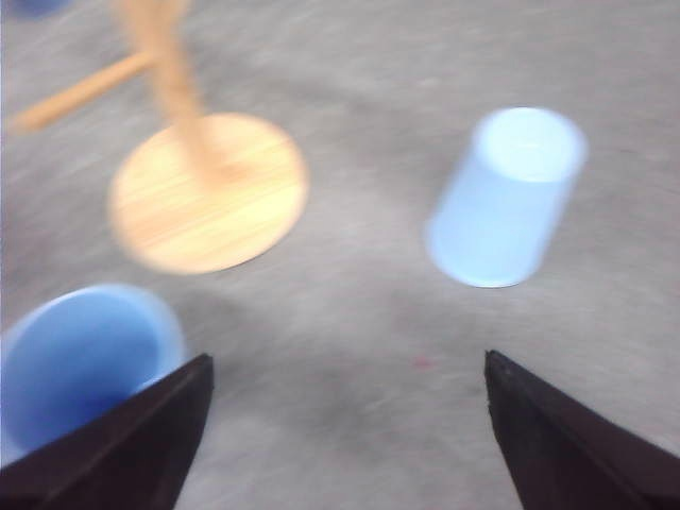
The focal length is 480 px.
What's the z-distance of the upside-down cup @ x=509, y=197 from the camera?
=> 276 mm.
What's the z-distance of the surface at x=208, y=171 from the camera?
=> 358 mm.
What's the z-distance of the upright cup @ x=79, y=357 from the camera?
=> 263 mm.
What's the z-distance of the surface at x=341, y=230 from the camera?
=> 377 mm.
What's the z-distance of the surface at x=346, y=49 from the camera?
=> 479 mm.
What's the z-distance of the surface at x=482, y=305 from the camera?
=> 344 mm.
